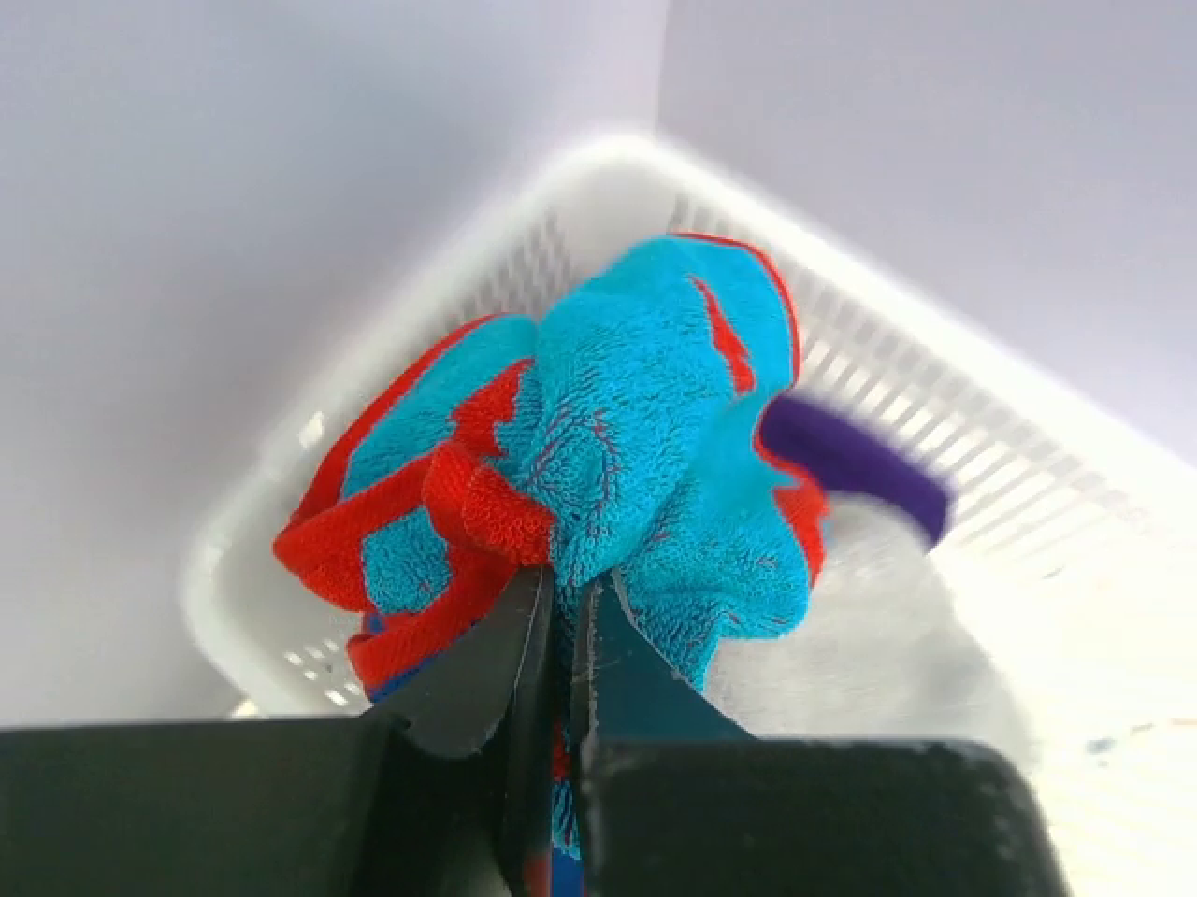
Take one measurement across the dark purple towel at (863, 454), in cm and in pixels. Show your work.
Real size ≈ 2.9 cm
Edge pixels: (844, 490), (874, 435)
Apparent size = √((874 - 844)² + (490 - 435)²) = 63 px
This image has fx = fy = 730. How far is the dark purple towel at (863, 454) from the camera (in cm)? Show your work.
Distance = focal length · real size / apparent size = 730 · 2.9 / 63 = 33.6 cm
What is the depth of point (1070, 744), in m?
0.34
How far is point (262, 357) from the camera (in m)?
0.24
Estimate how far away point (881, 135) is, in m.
0.28
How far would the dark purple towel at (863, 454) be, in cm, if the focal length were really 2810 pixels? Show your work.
Distance = focal length · real size / apparent size = 2810 · 2.9 / 63 = 129.3 cm
